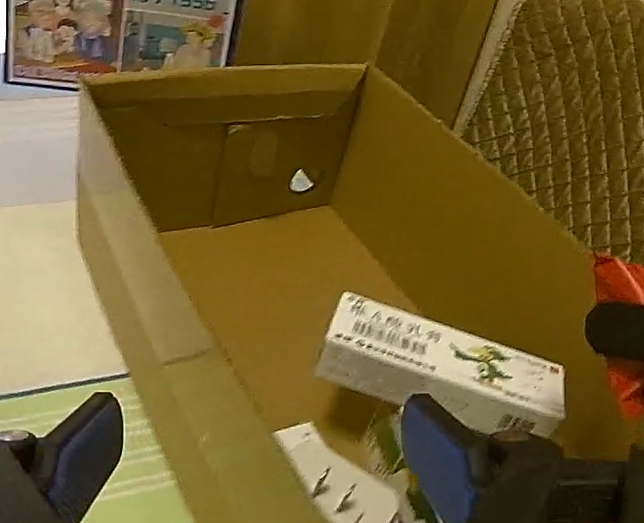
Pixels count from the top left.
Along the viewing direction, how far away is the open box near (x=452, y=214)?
0.411 metres
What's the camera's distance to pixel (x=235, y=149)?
0.436 metres
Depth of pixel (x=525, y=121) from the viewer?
0.826 metres
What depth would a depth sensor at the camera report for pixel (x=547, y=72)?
0.789 metres
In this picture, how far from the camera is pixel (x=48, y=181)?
0.472 metres
